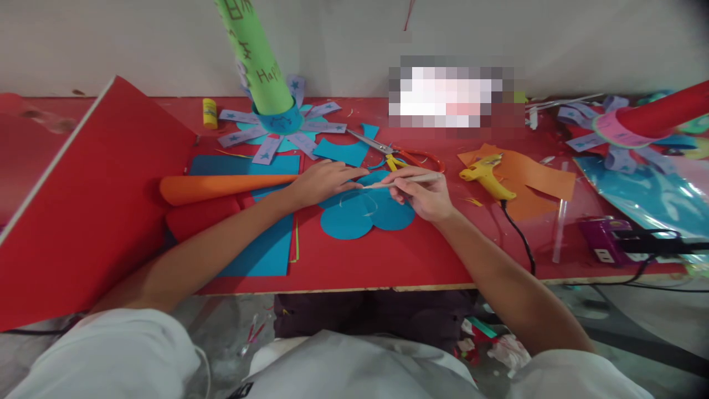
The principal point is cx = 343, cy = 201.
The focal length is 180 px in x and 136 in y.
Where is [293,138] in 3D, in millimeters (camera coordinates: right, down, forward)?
(-110, -183, 386)

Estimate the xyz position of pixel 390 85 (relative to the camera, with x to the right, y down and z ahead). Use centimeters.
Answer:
(11.2, -36.9, 42.3)

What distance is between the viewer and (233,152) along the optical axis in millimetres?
369

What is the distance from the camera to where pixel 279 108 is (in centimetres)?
32.7

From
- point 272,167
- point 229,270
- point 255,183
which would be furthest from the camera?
point 272,167

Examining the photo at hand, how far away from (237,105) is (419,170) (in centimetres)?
49.1

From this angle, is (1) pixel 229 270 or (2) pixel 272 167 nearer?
(1) pixel 229 270

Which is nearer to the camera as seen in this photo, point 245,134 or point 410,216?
point 410,216

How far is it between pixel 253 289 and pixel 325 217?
0.190 meters

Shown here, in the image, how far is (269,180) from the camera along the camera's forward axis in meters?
0.325

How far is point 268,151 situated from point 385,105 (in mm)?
320

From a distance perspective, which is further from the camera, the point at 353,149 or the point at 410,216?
the point at 353,149

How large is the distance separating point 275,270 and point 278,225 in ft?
0.312

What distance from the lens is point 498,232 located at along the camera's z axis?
1.063 feet

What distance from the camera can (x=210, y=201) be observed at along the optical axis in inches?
12.44

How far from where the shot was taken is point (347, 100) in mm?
440

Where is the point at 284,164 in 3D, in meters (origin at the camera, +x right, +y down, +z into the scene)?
(-0.121, -0.100, 0.361)

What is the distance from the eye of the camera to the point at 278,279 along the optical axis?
28.1 centimetres

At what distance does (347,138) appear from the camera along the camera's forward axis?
390mm

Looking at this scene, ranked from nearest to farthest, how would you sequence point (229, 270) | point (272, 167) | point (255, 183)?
point (229, 270), point (255, 183), point (272, 167)

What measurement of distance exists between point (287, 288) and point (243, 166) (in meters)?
0.310

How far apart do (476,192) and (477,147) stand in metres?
0.149

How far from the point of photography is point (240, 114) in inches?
16.14
